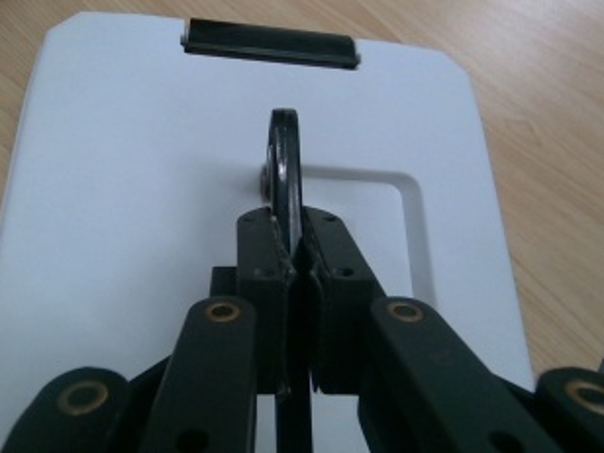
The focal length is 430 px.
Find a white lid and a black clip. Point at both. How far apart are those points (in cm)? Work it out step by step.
White lid: at (130, 179), depth ≈ 14.9 cm
Black clip: at (271, 42), depth ≈ 16.5 cm
Difference in the image plane ≈ 7.5 cm
Depth difference = 16.5 − 14.9 = 1.6 cm
Total distance = √(difference in the image plane² + depth difference²) = √(7.5² + 1.6²) = 7.7 cm
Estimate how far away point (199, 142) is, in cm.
15.7
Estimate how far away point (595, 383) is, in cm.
5.8
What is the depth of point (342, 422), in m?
0.128
